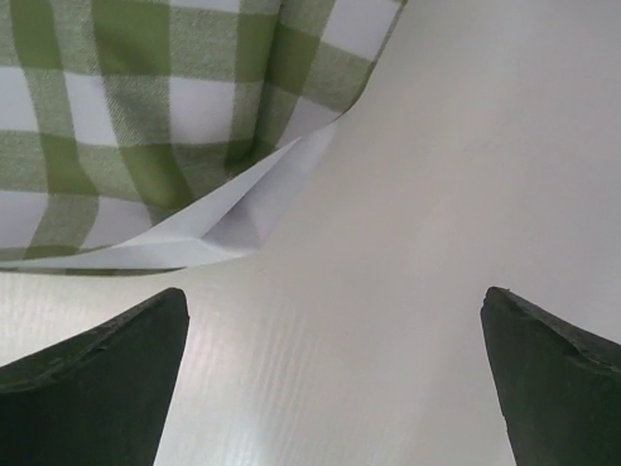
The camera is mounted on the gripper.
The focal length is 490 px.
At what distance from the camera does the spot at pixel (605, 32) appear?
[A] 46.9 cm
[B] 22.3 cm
B
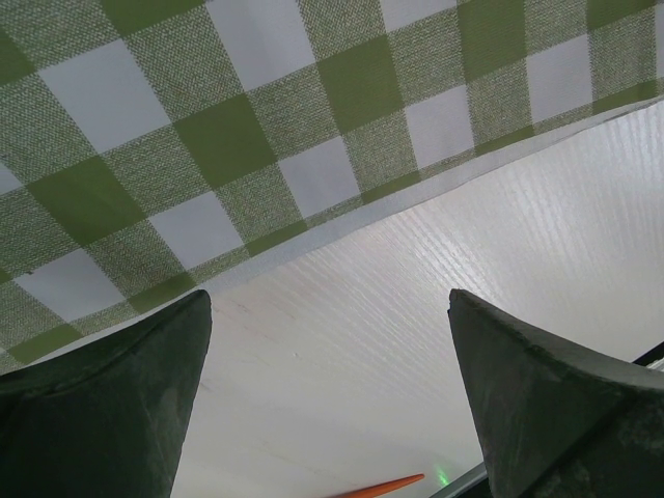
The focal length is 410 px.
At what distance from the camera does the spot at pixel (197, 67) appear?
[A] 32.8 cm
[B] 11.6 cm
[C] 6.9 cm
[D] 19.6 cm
B
